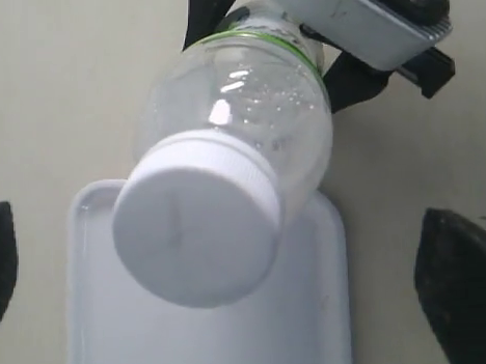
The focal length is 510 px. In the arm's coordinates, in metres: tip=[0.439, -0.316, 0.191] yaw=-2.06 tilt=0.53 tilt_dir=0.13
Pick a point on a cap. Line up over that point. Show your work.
Cap: at (195, 219)
Spot straight below the gripper: (224, 243)
Gap right in the image ≈ -0.002 m
Gap up in the image ≈ 0.007 m
Image right, in the arm's axes = (cos(yaw), sin(yaw)) = (cos(-2.06), sin(-2.06)) = (-0.470, -0.883)
Image up, in the arm's axes = (-sin(yaw), cos(yaw)) = (0.883, -0.470)
Move = gap right * image right + gap up * image up = -0.002 * (-0.470, -0.883) + 0.007 * (0.883, -0.470) = (0.007, -0.002) m
New position = tip + move = (0.439, -0.316) + (0.007, -0.002) = (0.446, -0.318) m
Length of the move = sqrt(0.007^2 + (-0.002)^2) = 0.007 m
Already lined up (within 0.02 m)? 0.007 < 0.02, so yes
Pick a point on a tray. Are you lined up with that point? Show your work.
Tray: at (89, 316)
Spot straight below the gripper: (224, 243)
Gap right in the image ≈ -0.165 m
Gap up in the image ≈ -0.100 m
Image right, in the arm's axes = (cos(yaw), sin(yaw)) = (cos(-2.06), sin(-2.06)) = (-0.470, -0.883)
Image up, in the arm's axes = (-sin(yaw), cos(yaw)) = (0.883, -0.470)
Move = gap right * image right + gap up * image up = -0.165 * (-0.470, -0.883) + (-0.100) * (0.883, -0.470) = (-0.011, 0.193) m
New position = tip + move = (0.439, -0.316) + (-0.011, 0.193) = (0.428, -0.123) m
Length of the move = sqrt((-0.011)^2 + 0.193^2) = 0.193 m
Lined up (within 0.02 m)? 0.193 >= 0.02, so no
